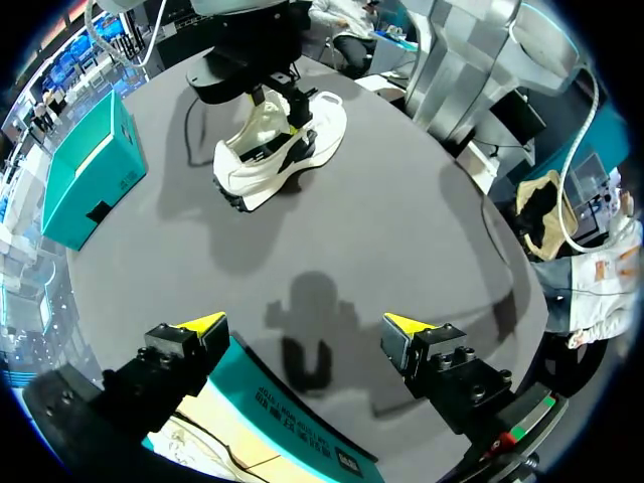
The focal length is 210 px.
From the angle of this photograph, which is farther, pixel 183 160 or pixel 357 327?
pixel 183 160

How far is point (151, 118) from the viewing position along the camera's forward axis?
414mm

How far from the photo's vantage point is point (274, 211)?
0.350 metres

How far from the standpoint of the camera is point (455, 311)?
1.044 ft

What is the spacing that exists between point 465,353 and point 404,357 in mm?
30

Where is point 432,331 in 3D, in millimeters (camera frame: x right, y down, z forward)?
(51, 40, 77)

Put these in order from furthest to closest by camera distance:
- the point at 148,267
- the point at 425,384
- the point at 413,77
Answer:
the point at 413,77
the point at 148,267
the point at 425,384

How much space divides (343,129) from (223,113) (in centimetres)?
29.9

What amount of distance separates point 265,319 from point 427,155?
47.9 centimetres

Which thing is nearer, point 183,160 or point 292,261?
point 292,261

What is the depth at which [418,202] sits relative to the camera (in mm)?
378

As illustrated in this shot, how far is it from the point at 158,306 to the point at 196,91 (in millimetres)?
332

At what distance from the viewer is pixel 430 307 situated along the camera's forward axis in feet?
1.045

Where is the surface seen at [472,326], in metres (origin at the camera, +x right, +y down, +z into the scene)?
(0.310, 0.169, 0.310)

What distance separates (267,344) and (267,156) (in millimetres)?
299

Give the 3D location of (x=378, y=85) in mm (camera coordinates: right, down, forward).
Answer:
(325, -793, 835)

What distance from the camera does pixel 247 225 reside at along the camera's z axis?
33.9 cm

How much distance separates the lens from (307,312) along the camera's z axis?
30.6cm

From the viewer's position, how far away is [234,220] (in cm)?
34.0

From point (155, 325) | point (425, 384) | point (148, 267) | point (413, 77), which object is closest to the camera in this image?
point (425, 384)

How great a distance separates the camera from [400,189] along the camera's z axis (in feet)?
1.258

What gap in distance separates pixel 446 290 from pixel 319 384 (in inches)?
10.74

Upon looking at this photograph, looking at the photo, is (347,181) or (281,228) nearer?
(281,228)
